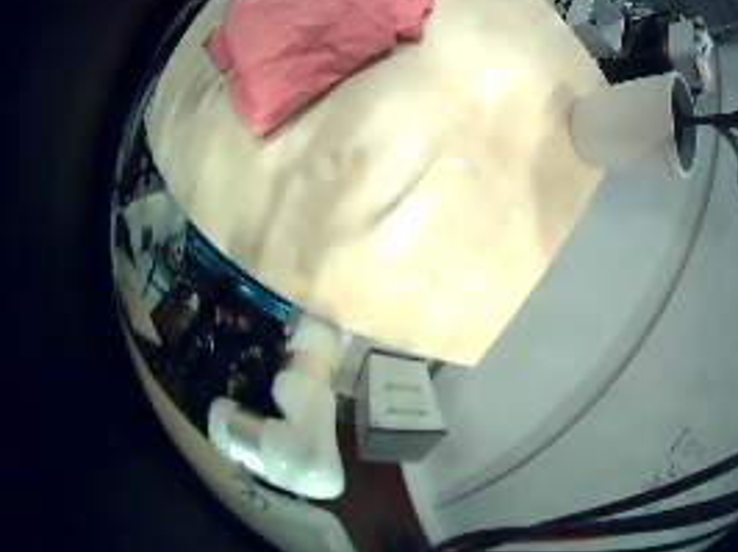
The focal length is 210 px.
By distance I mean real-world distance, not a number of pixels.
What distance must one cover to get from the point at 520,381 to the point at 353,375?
3.719 ft

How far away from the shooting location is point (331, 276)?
0.37 meters

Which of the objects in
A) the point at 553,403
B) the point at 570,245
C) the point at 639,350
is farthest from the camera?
the point at 570,245

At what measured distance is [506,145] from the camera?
0.24 meters

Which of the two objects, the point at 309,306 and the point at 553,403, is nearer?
the point at 309,306

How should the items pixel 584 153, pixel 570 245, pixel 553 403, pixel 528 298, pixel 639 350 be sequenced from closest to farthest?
pixel 584 153 < pixel 639 350 < pixel 553 403 < pixel 570 245 < pixel 528 298

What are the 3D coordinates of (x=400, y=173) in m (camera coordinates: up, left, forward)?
(0.148, -0.037, 0.289)

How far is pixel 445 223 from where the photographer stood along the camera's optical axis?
0.31 m

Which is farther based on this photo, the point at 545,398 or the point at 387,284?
the point at 545,398

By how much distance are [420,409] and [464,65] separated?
1.37 m

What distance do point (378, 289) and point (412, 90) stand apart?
32.0 cm

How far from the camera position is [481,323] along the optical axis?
1.304 ft

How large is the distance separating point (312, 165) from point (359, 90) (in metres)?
0.13

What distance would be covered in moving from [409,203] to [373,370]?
114.2 cm

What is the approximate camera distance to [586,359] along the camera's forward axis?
0.44 metres

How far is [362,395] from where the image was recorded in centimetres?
129.3

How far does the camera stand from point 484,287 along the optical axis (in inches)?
14.13

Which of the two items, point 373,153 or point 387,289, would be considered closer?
point 373,153

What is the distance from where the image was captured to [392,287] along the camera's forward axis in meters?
0.37

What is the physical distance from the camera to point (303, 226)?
34.3 centimetres

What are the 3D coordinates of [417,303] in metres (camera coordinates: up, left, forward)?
(-0.051, -0.084, 0.384)

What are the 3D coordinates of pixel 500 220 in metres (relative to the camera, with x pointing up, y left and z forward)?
(0.092, -0.217, 0.298)

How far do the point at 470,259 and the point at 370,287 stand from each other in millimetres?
179
